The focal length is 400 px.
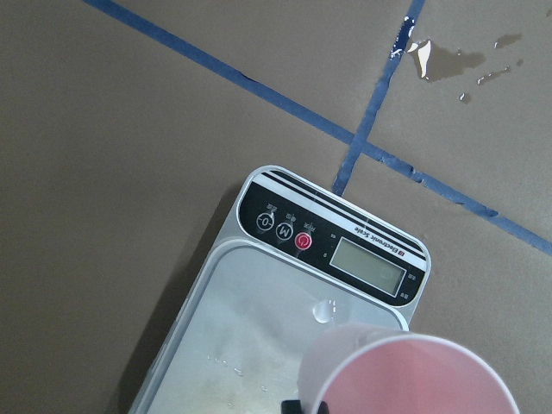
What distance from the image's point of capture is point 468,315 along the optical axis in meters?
0.317

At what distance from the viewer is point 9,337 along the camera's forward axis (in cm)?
25.1

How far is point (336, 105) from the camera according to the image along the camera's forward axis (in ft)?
1.003

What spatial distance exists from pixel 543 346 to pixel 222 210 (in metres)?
0.286

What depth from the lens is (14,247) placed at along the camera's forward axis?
0.255 m

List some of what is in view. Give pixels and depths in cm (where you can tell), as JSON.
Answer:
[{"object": "cup", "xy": [413, 379]}, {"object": "scale", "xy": [259, 329], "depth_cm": 25.1}, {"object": "water drop", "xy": [325, 310]}]

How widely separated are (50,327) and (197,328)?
9.7 centimetres

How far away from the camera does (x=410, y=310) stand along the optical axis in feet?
0.934

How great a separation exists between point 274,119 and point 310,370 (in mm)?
173

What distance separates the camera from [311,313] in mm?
256

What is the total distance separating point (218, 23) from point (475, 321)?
301 millimetres

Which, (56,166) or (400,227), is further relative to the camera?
(400,227)

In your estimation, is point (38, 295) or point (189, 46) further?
point (189, 46)

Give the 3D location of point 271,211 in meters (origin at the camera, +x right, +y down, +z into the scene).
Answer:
(-0.003, 0.002, 0.269)

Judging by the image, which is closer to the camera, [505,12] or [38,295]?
[38,295]

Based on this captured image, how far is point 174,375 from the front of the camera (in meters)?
0.241

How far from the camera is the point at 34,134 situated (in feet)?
0.859

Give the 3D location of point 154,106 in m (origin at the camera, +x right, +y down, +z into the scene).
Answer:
(-0.084, -0.071, 0.279)
